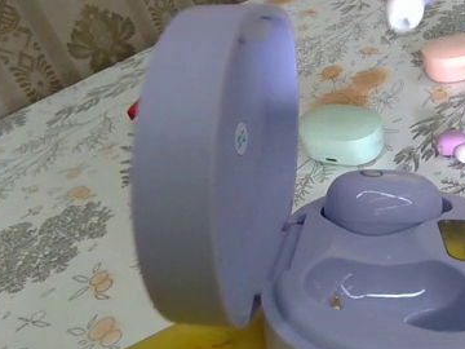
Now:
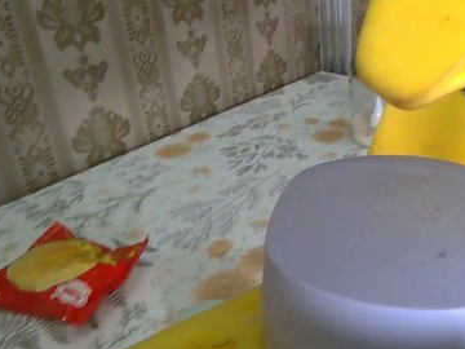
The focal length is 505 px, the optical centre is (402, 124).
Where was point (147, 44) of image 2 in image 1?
out of view
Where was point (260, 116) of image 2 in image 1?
out of view
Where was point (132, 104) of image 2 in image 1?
out of view
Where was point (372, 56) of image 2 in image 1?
moved
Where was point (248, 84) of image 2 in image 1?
out of view
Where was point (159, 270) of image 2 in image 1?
hidden
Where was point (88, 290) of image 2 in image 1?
hidden
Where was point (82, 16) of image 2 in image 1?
out of view
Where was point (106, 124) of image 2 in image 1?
out of view
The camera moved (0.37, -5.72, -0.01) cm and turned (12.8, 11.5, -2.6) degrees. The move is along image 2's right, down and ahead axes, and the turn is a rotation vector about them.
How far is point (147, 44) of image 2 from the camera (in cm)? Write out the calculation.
In image 1: out of view, so can't triangulate
Depth by eye ≈ 59.6 cm
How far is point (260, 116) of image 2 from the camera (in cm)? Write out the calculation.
In image 1: out of view, so can't triangulate
Depth by eye ≈ 68.8 cm
